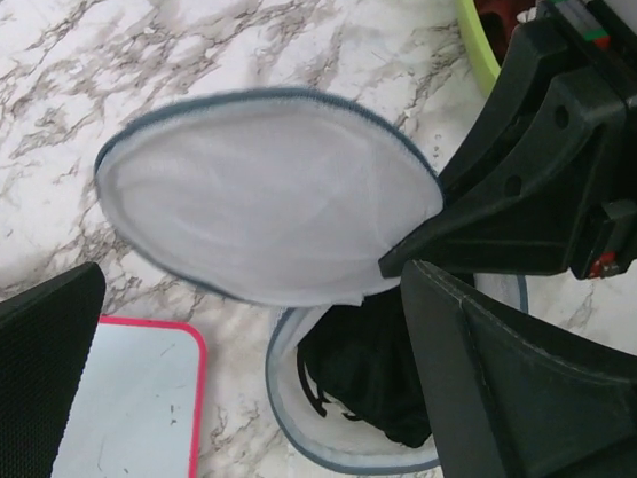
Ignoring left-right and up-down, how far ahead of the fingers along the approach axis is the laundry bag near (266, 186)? roughly 4.8 cm
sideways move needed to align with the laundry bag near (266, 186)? right: 0.4 cm
